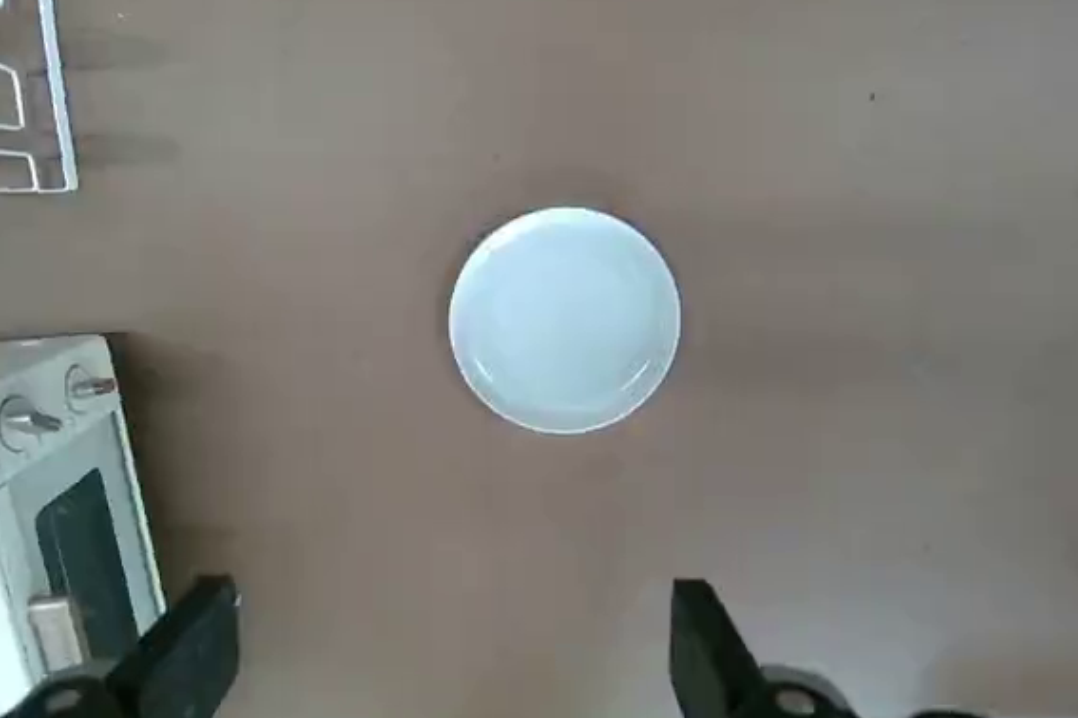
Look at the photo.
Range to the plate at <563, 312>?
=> Approximately 599 millimeters
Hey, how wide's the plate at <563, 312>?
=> Approximately 184 millimeters
